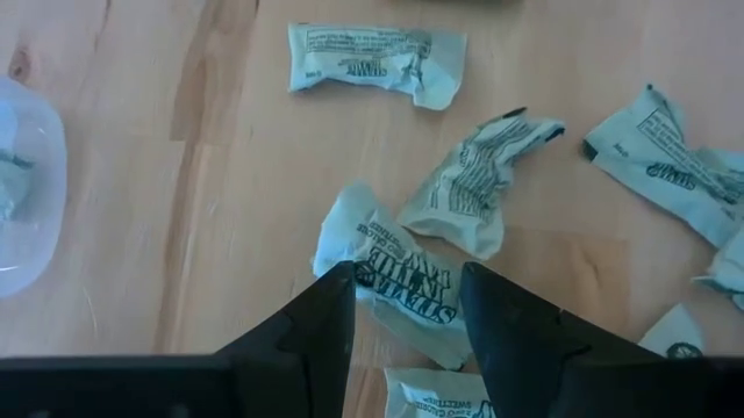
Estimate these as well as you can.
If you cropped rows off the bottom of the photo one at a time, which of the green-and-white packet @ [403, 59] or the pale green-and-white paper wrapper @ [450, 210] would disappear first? the pale green-and-white paper wrapper
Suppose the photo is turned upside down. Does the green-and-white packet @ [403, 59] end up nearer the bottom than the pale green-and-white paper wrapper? yes
